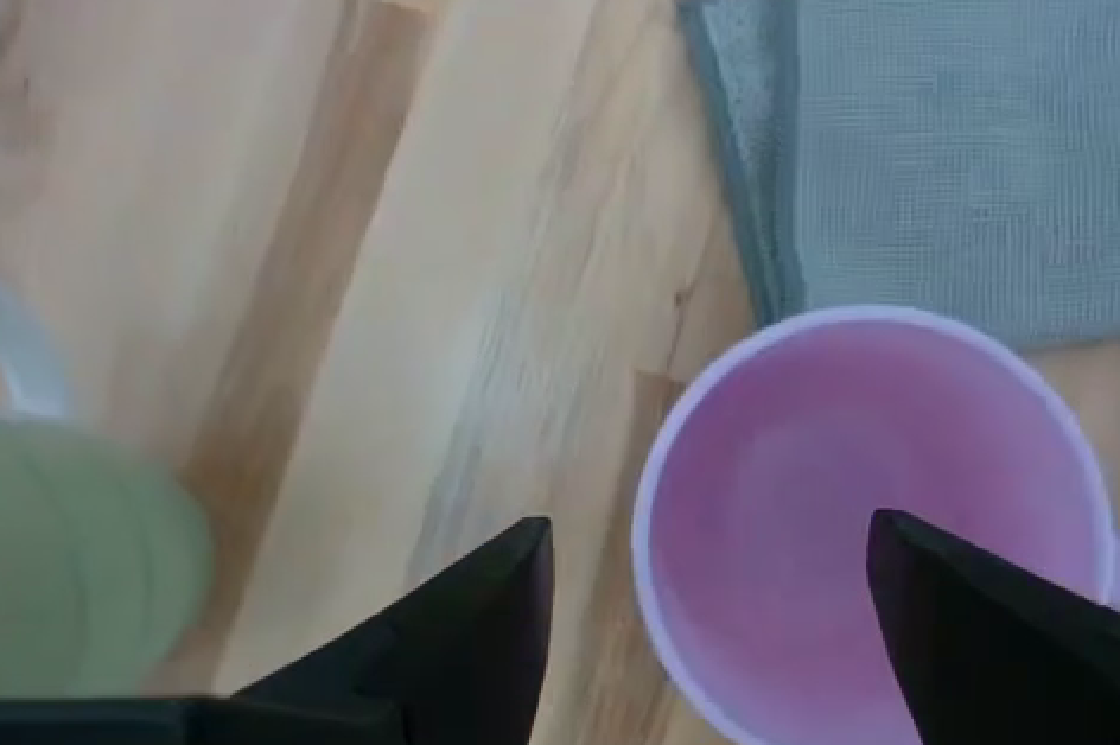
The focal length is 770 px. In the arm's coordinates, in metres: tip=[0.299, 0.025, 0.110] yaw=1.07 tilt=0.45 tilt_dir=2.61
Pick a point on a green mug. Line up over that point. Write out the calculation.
Green mug: pixel (15, 584)
Spot straight below the gripper: (669, 516)
Gap right in the image: about -0.120 m
Gap up in the image: about -0.008 m
Image right, in the arm's axes = (cos(yaw), sin(yaw)) = (cos(1.07), sin(1.07)) = (0.480, 0.877)
Image up, in the arm's axes = (-sin(yaw), cos(yaw)) = (-0.877, 0.480)
Move = gap right * image right + gap up * image up = -0.120 * (0.480, 0.877) + (-0.008) * (-0.877, 0.480) = (-0.051, -0.109) m
New position = tip + move = (0.299, 0.025) + (-0.051, -0.109) = (0.248, -0.084) m
Length of the move = sqrt((-0.051)^2 + (-0.109)^2) = 0.120 m
Lined up already (within 0.02 m)? 0.120 >= 0.02, so no
